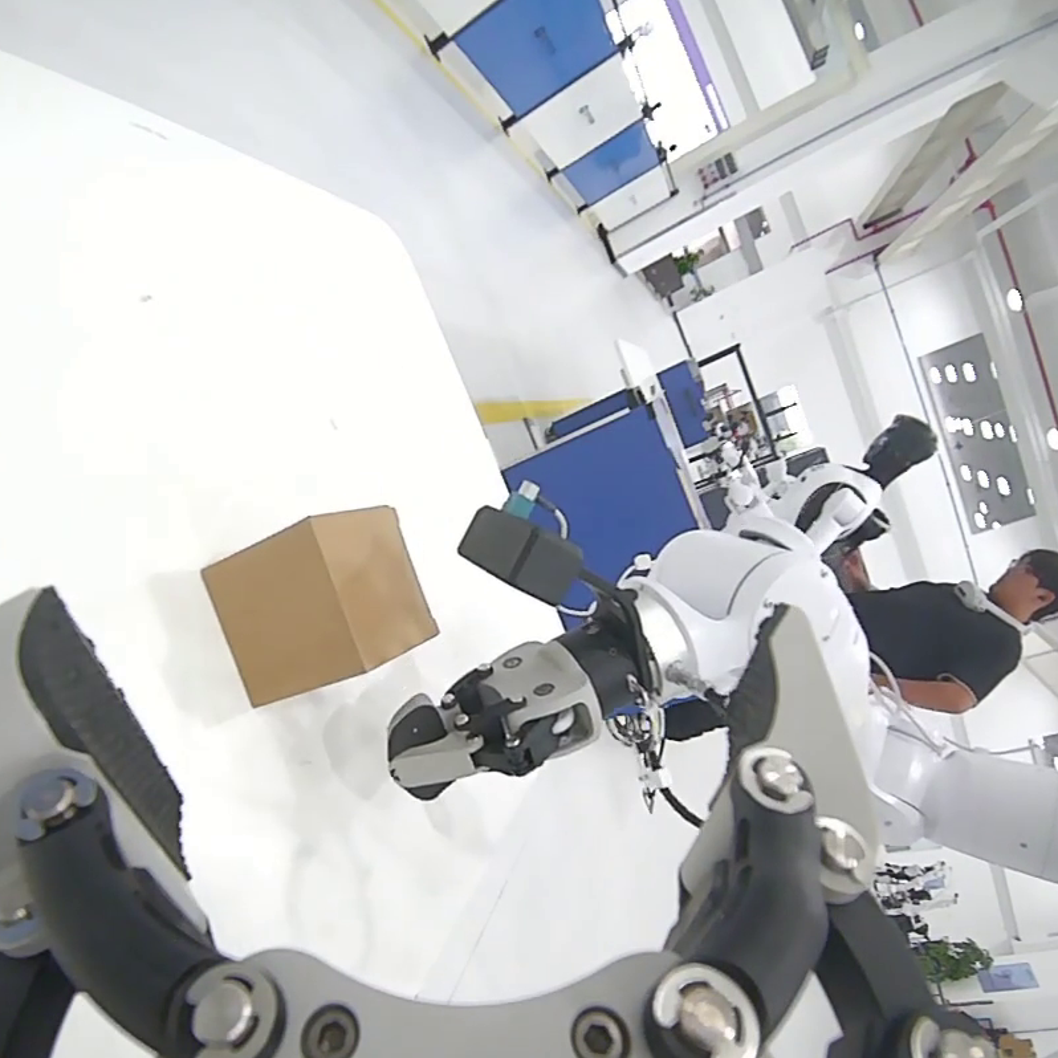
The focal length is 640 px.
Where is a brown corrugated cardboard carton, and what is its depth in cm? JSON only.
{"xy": [318, 602], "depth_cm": 32.1}
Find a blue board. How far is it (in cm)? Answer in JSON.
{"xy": [542, 33], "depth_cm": 391.7}
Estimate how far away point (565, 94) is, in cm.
446.2
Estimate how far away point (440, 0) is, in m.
3.515
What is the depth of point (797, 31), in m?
4.836
